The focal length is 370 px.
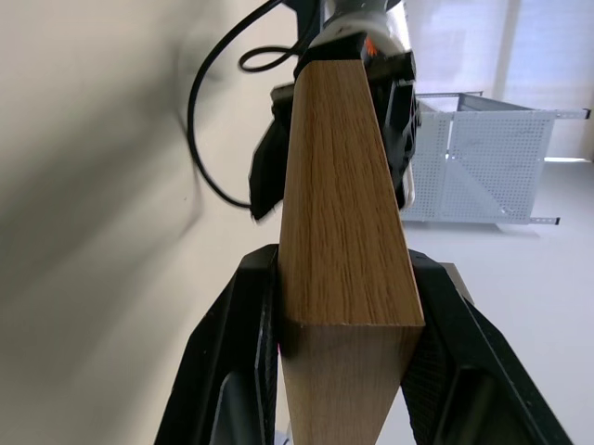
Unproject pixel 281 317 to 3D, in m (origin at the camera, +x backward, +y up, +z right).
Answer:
(-0.070, -0.018, -0.002)

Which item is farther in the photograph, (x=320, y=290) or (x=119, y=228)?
(x=119, y=228)

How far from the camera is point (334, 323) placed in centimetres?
6.3

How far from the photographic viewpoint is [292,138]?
0.103 m

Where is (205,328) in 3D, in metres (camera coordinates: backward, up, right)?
(-0.067, -0.019, -0.016)

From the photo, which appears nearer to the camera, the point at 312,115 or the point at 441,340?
the point at 441,340

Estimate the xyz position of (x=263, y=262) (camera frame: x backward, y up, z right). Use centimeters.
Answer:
(-8.2, -0.9, -0.7)

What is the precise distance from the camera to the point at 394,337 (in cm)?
6.6

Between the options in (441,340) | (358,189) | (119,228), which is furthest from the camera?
(119,228)

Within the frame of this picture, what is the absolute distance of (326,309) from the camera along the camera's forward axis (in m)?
0.065

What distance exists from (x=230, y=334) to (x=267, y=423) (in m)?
0.019

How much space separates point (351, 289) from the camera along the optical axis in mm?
67

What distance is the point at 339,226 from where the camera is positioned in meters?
0.076

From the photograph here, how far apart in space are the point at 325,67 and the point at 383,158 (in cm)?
4.9

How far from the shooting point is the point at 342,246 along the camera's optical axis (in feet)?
0.240

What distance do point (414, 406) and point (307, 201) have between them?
0.155 ft

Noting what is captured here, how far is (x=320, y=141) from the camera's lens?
0.096 m

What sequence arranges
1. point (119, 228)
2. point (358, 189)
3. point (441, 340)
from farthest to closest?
point (119, 228) → point (358, 189) → point (441, 340)

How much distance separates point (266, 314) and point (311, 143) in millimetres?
48

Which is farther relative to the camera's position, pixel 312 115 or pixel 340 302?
pixel 312 115

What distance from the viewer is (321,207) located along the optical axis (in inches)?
3.14

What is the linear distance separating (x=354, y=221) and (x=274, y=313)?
0.083 feet

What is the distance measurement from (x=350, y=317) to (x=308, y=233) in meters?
0.020
